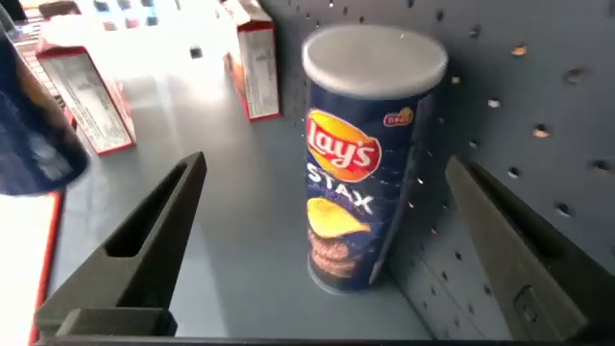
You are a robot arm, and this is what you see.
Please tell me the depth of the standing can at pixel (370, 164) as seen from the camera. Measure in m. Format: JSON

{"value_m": 0.173}

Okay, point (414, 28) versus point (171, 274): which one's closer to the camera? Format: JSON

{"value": "point (171, 274)"}

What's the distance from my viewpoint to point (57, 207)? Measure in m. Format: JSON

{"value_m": 0.343}

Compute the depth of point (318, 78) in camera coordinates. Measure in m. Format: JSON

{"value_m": 0.154}

